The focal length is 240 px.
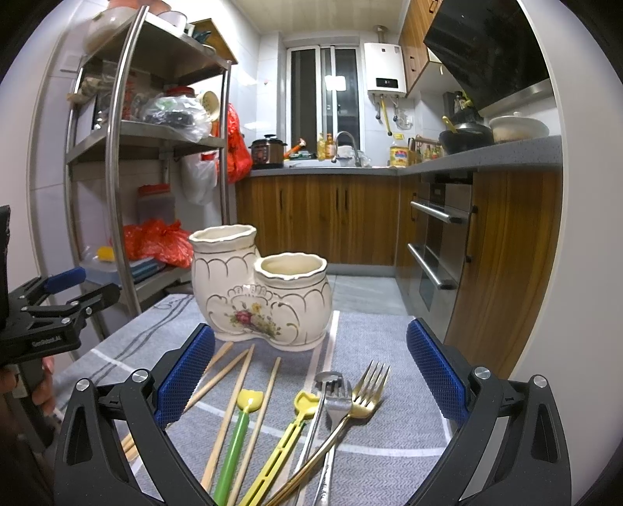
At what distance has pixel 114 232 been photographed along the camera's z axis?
420mm

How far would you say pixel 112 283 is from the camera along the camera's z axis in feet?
0.47

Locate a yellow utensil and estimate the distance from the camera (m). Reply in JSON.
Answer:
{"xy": [288, 432], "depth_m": 0.152}

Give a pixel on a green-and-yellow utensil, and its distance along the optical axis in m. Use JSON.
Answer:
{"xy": [238, 432], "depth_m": 0.148}

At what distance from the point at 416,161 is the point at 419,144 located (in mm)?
157

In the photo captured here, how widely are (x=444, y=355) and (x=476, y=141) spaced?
3.683 feet

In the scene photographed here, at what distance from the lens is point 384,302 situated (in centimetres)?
137.5

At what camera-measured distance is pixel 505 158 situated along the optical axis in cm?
30.5

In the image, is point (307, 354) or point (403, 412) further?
point (307, 354)

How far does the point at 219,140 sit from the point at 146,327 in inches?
30.65

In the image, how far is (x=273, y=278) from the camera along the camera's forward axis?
0.23 m

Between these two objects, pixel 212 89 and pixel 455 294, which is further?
pixel 212 89

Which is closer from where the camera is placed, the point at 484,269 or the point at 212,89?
the point at 484,269

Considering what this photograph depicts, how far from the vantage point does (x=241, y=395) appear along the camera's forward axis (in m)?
0.19

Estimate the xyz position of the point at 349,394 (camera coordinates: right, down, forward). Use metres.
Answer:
(0.033, 0.122, 0.187)

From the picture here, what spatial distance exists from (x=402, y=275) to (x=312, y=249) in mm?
674

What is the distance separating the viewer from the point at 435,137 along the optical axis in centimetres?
159.7

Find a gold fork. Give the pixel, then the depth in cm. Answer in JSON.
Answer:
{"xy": [366, 393], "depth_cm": 18.4}

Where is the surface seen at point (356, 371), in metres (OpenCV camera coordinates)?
(0.046, 0.119, 0.229)

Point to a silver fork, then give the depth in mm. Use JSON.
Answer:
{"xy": [335, 409], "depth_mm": 166}

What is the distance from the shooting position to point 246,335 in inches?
11.02

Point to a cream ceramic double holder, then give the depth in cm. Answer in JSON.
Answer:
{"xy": [265, 296], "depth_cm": 24.4}
